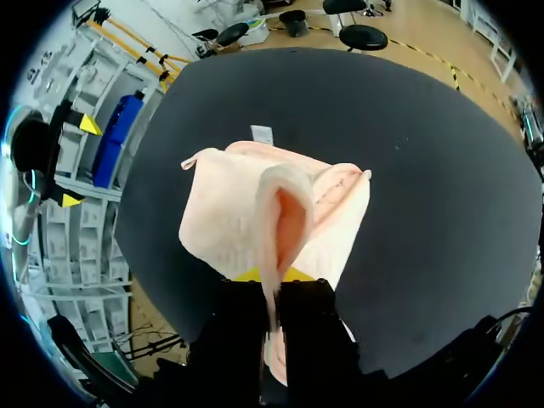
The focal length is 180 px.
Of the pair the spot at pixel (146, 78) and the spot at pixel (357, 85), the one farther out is the spot at pixel (146, 78).
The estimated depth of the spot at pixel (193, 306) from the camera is 27.1 centimeters.
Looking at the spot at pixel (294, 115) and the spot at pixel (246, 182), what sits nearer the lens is the spot at pixel (246, 182).
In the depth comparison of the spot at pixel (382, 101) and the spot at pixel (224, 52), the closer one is the spot at pixel (382, 101).
